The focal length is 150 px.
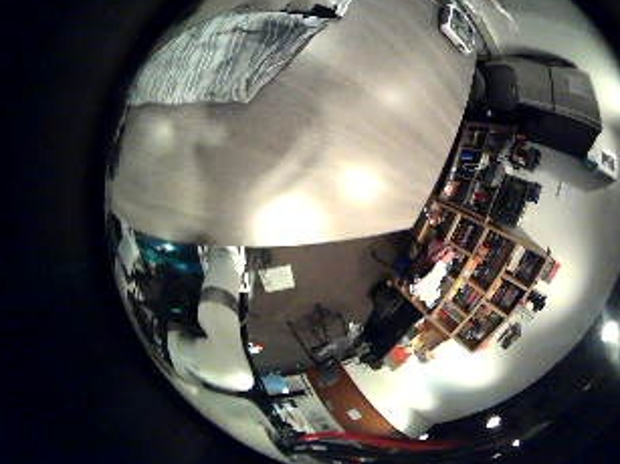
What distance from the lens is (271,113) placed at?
0.216m

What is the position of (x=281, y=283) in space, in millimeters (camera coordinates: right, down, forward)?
(-283, 477, 1496)

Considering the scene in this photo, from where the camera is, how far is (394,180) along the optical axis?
32.6 centimetres

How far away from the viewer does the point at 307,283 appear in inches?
62.93

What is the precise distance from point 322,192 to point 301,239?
114 millimetres

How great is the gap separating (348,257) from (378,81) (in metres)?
1.509

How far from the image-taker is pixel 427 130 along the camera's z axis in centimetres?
25.8

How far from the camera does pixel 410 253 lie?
1780 millimetres

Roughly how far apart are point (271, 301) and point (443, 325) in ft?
6.816

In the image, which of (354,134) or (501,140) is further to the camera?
(501,140)

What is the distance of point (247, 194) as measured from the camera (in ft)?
0.926

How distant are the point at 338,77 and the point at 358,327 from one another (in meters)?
3.097

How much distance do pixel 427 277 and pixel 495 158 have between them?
1.761 metres

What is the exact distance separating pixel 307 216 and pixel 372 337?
299.1 cm

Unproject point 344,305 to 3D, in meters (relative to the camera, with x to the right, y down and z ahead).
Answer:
(0.395, 1.022, 2.022)

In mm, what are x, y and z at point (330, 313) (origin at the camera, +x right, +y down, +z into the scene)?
(194, 1114, 2024)

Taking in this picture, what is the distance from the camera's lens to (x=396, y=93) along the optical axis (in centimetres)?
20.5

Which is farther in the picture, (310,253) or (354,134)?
(310,253)

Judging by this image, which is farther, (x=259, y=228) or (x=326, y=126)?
(x=259, y=228)

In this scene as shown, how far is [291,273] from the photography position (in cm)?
147.4

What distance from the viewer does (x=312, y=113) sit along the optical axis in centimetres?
22.3
